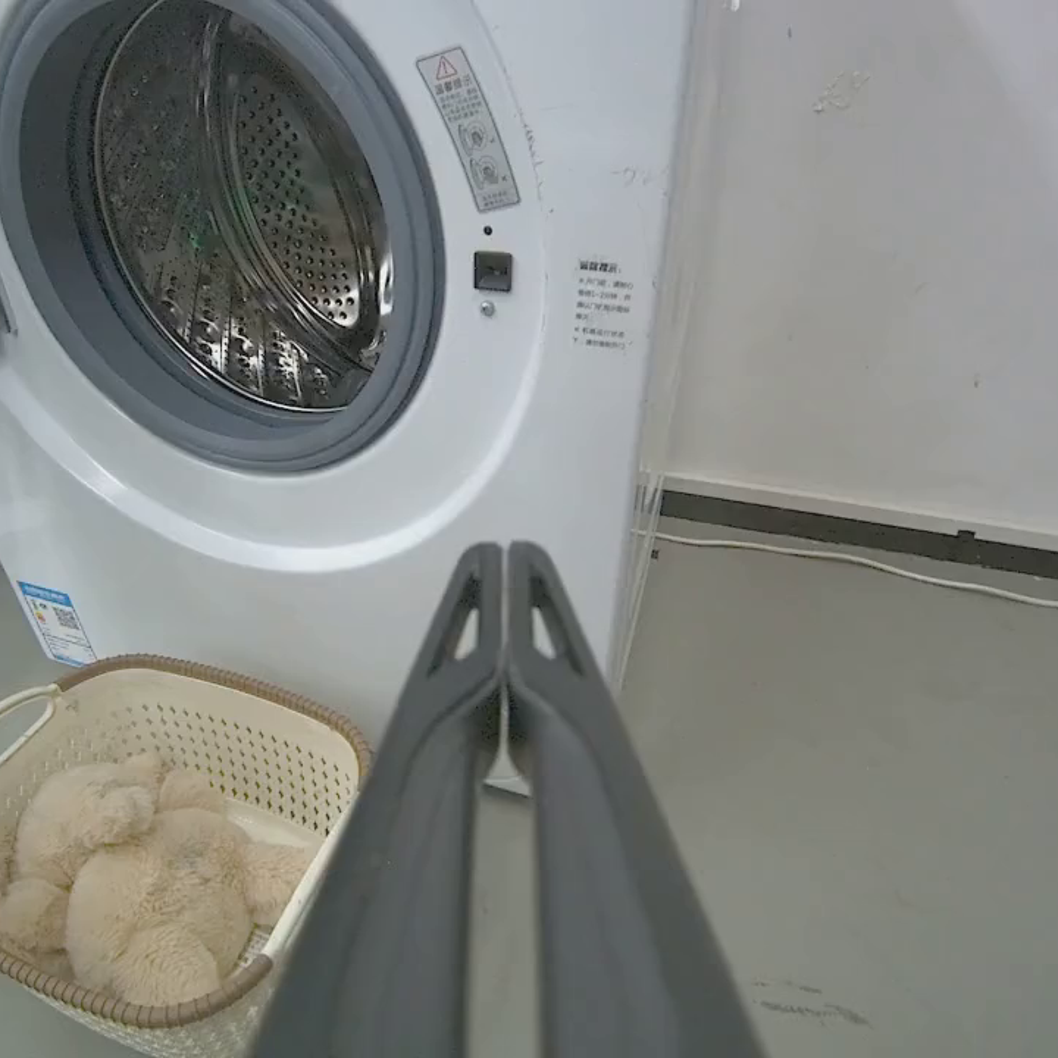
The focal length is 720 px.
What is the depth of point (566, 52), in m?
0.332
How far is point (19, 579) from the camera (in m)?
0.717
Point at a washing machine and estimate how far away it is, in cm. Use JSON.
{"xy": [260, 244], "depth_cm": 74.4}
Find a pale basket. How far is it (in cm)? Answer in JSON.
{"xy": [279, 751], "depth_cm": 60.9}
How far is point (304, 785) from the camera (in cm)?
60.9
